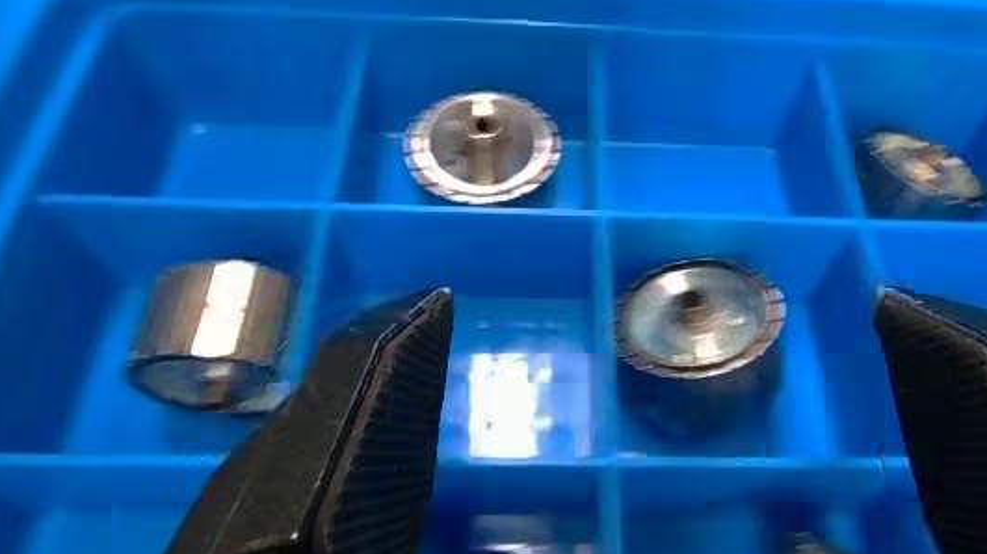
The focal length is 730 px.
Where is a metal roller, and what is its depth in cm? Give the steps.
Pixel: (205, 354)
Opposite edges: (197, 408), (222, 261)
Apparent size = sqrt((222 - 197)^2 + (408 - 261)^2) = 149 px
Actual size ≈ 2.9 cm
Distance from the camera = focal length * actual size / apparent size = 730 * 2.9 / 149 = 14.2 cm
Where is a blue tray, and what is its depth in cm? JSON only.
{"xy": [209, 86], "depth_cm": 18.0}
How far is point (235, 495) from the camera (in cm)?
6.2
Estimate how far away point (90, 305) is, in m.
0.152
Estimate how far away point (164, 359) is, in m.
0.130
